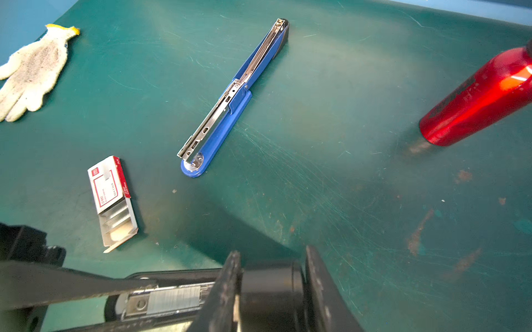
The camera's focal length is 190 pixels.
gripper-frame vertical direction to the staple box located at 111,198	down
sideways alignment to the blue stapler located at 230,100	left 5.0 cm
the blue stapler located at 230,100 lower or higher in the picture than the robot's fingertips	higher
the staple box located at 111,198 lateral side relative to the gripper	left
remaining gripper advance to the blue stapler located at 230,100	20.9 cm
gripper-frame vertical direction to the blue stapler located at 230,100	up
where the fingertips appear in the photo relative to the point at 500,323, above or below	above
